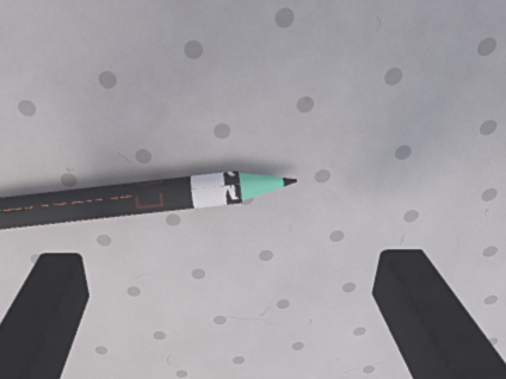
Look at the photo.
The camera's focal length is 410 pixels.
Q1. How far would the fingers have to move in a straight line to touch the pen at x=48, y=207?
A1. That's about 50 millimeters.

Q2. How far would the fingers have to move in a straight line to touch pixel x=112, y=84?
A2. That's about 51 millimeters.

